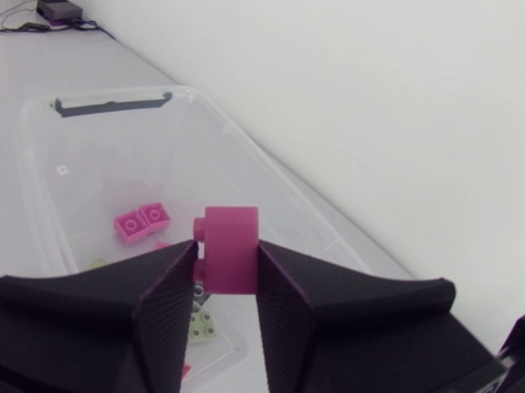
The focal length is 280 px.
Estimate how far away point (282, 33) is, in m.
0.48
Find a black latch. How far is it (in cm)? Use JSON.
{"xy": [111, 103], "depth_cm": 24.0}
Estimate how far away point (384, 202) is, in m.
0.48
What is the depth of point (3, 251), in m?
0.24
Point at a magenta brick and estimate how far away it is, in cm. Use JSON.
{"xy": [230, 251], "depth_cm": 9.9}
